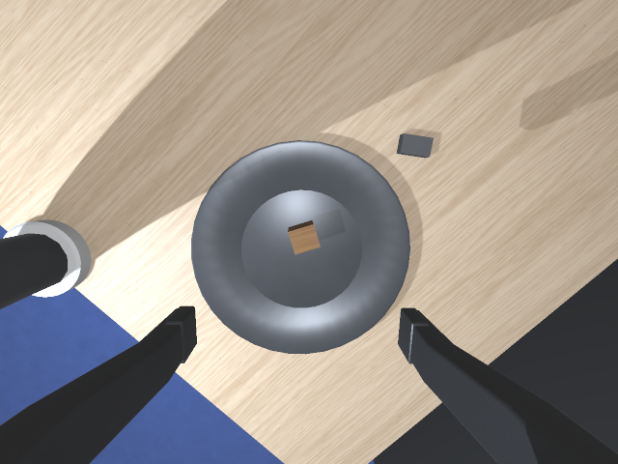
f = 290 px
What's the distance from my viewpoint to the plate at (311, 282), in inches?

Roughly 14.4 in.

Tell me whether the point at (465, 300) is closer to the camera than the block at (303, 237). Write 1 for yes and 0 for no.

0

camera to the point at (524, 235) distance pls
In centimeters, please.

37.4 cm or so.

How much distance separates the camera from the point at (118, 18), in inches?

Close to 12.1 in.

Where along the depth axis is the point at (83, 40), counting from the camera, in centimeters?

I'd estimate 30.9 cm.

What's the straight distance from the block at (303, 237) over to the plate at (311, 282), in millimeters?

Approximately 74 mm.

